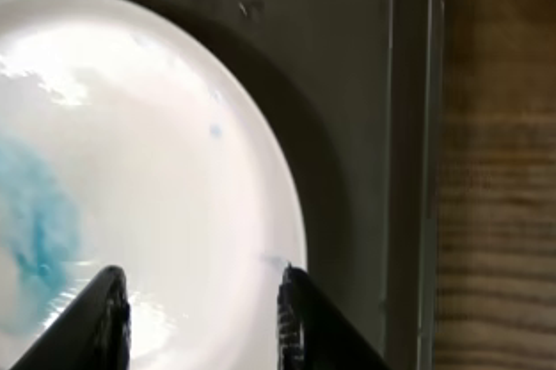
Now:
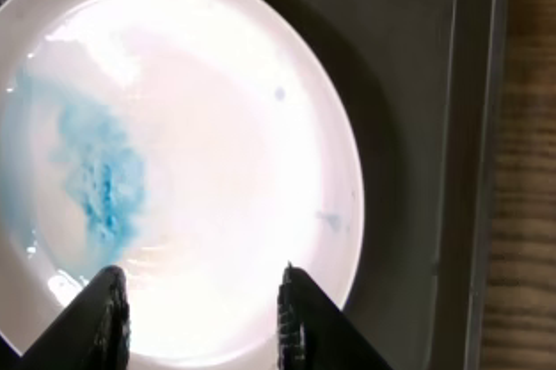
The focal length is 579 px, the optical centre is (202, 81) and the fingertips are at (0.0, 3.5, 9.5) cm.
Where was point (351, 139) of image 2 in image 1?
[289, 177]
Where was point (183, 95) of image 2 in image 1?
[115, 135]
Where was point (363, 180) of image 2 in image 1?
[302, 218]
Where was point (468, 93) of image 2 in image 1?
[408, 124]
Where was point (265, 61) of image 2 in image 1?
[199, 99]
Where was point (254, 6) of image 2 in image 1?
[185, 43]
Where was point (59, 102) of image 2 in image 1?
out of view
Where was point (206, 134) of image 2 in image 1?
[141, 176]
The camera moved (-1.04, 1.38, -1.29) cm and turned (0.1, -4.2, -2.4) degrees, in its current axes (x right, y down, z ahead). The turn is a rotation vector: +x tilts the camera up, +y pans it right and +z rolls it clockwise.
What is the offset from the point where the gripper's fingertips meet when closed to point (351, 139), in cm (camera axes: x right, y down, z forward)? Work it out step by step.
Match in image 1: (289, 177)
Lens distortion: small
With the camera's turn undone = (289, 177) rotated by (-0.1, 4.2, 2.4) degrees = (329, 184)
Shift in y = 184 − 139 = 45 px
Pixels from centre = 184 − 81 = 103 px
Depth = (focal length × move down − pixels from centre × move ahead) ÷ shift = (579 × 1.38 − 103 × (-1.29)) ÷ 45 = (799.02 − (-132.87)) ÷ 45 = 931.89 ÷ 45 = 20.7 cm
Right of the camera = (x − centre x) × depth ÷ focal length = (351 − 202) × 20.7 ÷ 579 = 5.3 cm
Down from the camera = (y − centre y) × depth ÷ focal length = (139 − 81) × 20.7 ÷ 579 = 2.1 cm
From the fingertips = (right, down, depth) − fingertips = (5.3, 2.1, 20.7) − (0.0, 3.5, 9.5) = (5.3, -1.4, 11.2) cm
Would the fingertips close on that exact spot? no
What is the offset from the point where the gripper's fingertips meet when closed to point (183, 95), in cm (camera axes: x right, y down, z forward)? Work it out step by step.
Match in image 1: (115, 135)
Lens distortion: small
With the camera's turn undone = (115, 135) rotated by (-0.1, 4.2, 2.4) degrees = (156, 133)
Shift in y = 133 − 95 = 38 px
Pixels from centre = 133 − 81 = 52 px
Depth = (focal length × move down − pixels from centre × move ahead) ÷ shift = (579 × 1.38 − 52 × (-1.29)) ÷ 38 = (799.02 − (-67.08)) ÷ 38 = 866.1 ÷ 38 = 22.8 cm
Right of the camera = (x − centre x) × depth ÷ focal length = (183 − 202) × 22.8 ÷ 579 = -0.7 cm
Down from the camera = (y − centre y) × depth ÷ focal length = (95 − 81) × 22.8 ÷ 579 = 0.6 cm
From the fingertips = (right, down, depth) − fingertips = (-0.7, 0.6, 22.8) − (0.0, 3.5, 9.5) = (-0.7, -2.9, 13.3) cm
Would the fingertips close on that exact spot? no
